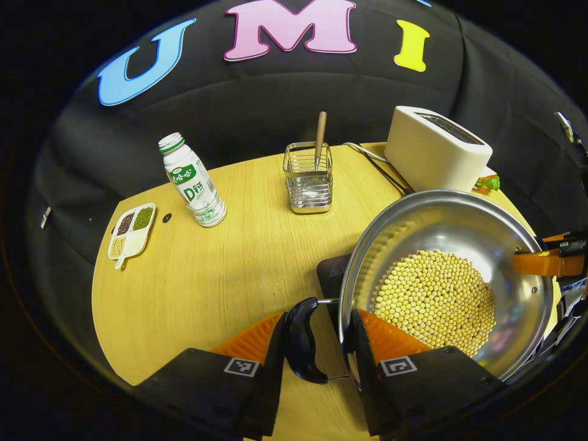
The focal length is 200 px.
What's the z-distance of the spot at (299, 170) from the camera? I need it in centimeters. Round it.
35cm
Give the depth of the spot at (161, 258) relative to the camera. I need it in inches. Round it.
13in
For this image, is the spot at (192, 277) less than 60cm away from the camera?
Yes
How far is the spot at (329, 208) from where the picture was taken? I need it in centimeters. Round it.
34cm
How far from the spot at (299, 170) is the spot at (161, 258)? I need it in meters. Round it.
0.33m
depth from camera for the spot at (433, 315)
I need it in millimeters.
148mm
